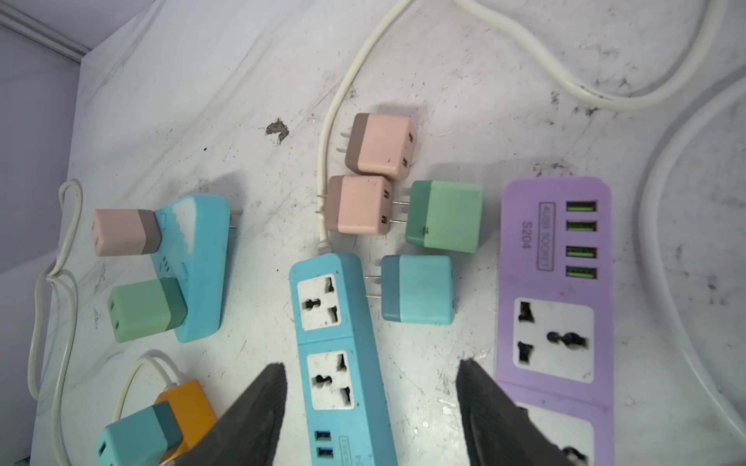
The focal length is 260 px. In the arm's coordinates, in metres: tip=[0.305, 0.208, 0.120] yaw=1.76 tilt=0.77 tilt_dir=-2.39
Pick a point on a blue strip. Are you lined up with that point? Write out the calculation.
Blue strip: pixel (335, 335)
Where the gripper would land, going straight down: (433, 323)
Offset right in the picture ≈ -0.060 m
Offset up in the picture ≈ -0.006 m
Picture right, in the arm's axes = (cos(yaw), sin(yaw)) = (cos(1.76), sin(1.76)) = (-0.188, 0.982)
Picture up, in the arm's axes = (-sin(yaw), cos(yaw)) = (-0.982, -0.188)
Move = offset right * picture right + offset up * picture up = -0.060 * (-0.188, 0.982) + (-0.006) * (-0.982, -0.188) = (0.017, -0.058) m
Goal = tip + move = (0.305, 0.208) + (0.017, -0.058) = (0.322, 0.150) m
Length of the move = sqrt(0.017^2 + (-0.058)^2) = 0.060 m
Lined up (within 0.02 m)? 0.060 >= 0.02, so no
